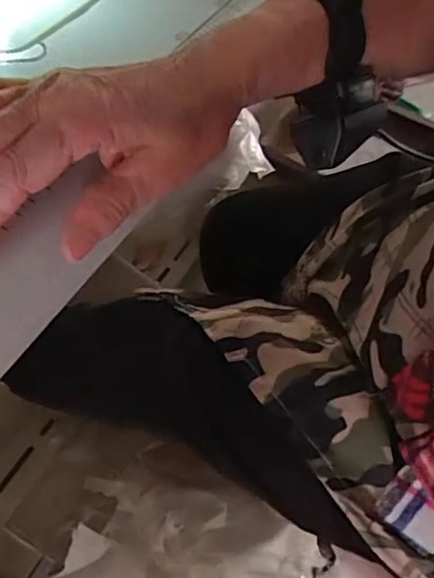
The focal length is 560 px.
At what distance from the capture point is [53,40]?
1.062ft

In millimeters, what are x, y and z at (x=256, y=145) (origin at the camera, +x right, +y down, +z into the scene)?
(37, -140, 559)

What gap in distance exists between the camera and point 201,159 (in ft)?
0.889

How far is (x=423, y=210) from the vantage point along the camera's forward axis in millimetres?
450

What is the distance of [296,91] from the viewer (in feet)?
1.081

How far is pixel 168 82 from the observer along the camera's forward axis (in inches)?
9.75

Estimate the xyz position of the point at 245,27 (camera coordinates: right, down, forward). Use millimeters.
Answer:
(13, -129, 282)

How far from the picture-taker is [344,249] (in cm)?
48.3

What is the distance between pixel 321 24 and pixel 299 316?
0.234 m

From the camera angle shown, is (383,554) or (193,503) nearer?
(383,554)

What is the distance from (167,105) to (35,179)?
66 mm

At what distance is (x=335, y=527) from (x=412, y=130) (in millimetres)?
785

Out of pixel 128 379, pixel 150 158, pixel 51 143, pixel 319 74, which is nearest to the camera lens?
pixel 51 143

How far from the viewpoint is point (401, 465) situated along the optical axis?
369 millimetres

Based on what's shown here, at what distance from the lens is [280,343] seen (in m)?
0.432

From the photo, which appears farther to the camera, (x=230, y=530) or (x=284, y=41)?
(x=230, y=530)

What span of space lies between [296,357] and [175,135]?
0.724ft

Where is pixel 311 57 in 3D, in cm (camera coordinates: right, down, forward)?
(5.0, -12.6, 31.2)

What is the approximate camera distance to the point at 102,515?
2.580 ft

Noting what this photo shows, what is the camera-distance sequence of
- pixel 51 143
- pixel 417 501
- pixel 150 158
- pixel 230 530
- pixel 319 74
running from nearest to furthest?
pixel 51 143 → pixel 150 158 → pixel 319 74 → pixel 417 501 → pixel 230 530

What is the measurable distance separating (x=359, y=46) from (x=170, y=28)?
11.9cm

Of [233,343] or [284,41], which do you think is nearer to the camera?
[284,41]
